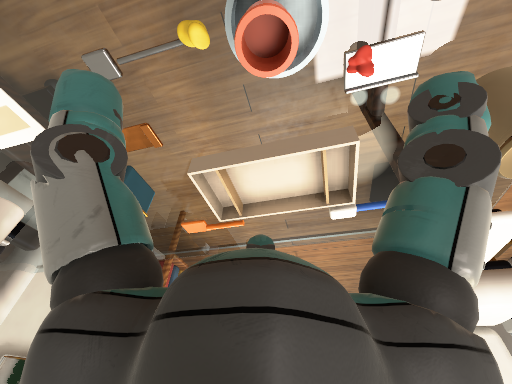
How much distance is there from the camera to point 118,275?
5.4 centimetres

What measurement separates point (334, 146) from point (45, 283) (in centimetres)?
189.8

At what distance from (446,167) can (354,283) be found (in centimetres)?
322.1

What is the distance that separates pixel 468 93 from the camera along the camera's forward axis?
75 millimetres

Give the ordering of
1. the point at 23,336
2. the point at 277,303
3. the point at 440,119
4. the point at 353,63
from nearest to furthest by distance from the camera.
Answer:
the point at 277,303 < the point at 440,119 < the point at 353,63 < the point at 23,336

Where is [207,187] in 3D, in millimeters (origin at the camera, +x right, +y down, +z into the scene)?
(-96, -9, 456)

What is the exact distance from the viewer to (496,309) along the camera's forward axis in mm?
1407

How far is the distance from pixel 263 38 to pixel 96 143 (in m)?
0.24

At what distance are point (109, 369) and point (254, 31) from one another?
0.947 feet

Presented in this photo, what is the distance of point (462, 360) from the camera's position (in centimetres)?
4.0

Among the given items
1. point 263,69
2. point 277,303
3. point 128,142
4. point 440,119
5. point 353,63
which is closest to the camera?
point 277,303

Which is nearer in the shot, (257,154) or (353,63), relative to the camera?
(353,63)

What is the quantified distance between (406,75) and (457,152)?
0.30 meters

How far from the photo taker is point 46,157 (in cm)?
6.1

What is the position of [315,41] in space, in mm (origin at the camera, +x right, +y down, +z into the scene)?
(66, -168, 256)

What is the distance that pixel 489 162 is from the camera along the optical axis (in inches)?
2.30

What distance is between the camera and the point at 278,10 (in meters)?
0.20

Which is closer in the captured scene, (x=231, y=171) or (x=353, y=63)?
(x=353, y=63)

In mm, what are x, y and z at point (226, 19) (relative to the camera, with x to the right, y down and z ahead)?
(-31, -182, 243)

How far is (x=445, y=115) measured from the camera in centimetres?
7.4

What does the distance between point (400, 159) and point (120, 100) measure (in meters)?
0.11

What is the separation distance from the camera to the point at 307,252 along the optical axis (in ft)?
7.47
